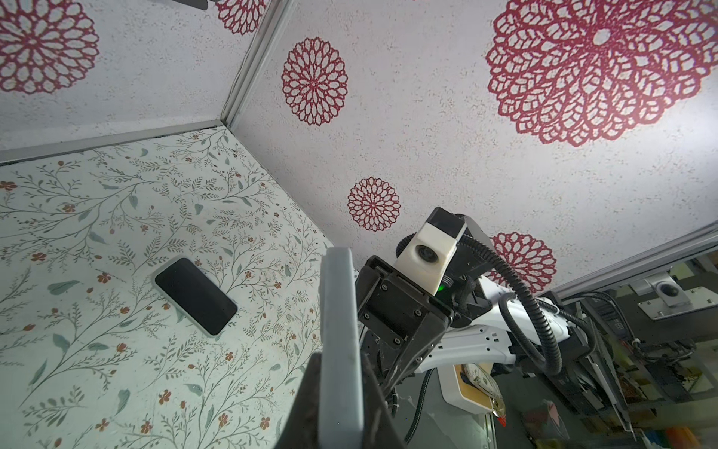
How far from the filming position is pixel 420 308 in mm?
247

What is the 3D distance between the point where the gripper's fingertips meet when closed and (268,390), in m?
0.467

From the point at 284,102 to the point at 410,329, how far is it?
726 millimetres

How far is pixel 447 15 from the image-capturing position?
55.1 centimetres

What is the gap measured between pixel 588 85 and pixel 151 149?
95.5cm

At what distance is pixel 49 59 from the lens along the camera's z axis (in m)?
0.399

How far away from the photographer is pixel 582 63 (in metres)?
0.503

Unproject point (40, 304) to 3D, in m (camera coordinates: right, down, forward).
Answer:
(-0.411, 0.106, 0.347)

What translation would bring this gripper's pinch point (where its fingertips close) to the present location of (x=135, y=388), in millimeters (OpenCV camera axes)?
(-289, 174, 268)

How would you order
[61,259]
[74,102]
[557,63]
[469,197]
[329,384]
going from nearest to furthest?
[329,384], [61,259], [74,102], [557,63], [469,197]

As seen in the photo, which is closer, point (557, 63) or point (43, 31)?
point (43, 31)

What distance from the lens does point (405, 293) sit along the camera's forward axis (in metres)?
0.252

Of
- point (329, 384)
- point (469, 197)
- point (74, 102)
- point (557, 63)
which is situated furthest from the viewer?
point (469, 197)

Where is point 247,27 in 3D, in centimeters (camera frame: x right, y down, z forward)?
(-23.4, -47.8, 65.9)

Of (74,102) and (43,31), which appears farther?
(74,102)

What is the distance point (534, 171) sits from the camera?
1.982 feet

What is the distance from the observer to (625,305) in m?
0.612

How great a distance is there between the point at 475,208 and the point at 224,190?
677mm

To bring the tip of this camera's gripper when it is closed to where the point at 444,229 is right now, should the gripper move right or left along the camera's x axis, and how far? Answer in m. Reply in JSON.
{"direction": "right", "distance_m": 0.092}

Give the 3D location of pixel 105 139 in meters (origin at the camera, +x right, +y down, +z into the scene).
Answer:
(-0.508, -0.172, 0.552)

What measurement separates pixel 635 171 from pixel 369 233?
0.632 m

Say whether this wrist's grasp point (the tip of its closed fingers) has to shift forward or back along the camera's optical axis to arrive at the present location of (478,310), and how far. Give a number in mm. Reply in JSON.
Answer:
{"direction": "forward", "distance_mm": 261}

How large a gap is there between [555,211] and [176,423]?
87.1cm

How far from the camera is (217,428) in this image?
1.298ft

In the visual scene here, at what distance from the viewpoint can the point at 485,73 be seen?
56.6 cm

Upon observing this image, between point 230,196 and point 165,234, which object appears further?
point 230,196

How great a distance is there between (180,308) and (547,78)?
33.25 inches
